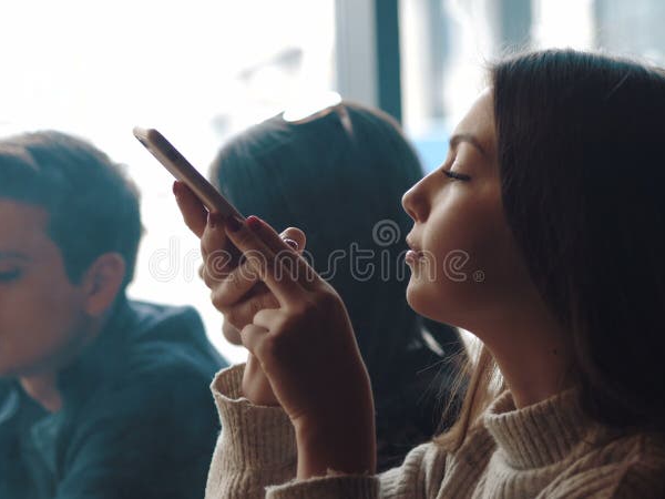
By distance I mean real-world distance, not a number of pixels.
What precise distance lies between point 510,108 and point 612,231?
130 millimetres

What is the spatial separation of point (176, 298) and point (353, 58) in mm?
531

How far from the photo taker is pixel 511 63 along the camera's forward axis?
78 centimetres

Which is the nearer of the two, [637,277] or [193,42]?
[637,277]

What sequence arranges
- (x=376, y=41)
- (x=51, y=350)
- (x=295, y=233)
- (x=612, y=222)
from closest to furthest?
(x=612, y=222) → (x=295, y=233) → (x=51, y=350) → (x=376, y=41)

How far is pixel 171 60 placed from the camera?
4.15ft

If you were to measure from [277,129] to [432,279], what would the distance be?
503 mm

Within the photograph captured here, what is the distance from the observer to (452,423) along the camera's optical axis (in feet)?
3.29

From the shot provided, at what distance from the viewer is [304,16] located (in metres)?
1.42

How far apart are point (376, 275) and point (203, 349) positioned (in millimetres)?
249

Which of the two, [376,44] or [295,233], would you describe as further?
[376,44]

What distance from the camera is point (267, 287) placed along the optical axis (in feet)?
2.73

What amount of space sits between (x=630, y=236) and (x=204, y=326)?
2.19ft

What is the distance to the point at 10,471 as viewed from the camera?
113 centimetres

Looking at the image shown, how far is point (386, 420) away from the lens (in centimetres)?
109

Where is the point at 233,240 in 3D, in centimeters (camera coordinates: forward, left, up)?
(77, 8, 1)

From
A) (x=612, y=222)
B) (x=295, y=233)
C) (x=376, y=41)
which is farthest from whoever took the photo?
(x=376, y=41)

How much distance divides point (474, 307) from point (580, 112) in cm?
18

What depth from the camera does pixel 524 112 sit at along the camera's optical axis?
0.75 m

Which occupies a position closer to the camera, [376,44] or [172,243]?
[172,243]

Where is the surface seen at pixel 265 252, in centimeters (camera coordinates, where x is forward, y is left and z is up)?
(77, 6, 0)

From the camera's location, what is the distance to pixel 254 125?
1.22 metres

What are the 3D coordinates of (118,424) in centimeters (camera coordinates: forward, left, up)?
(110, 26, -21)
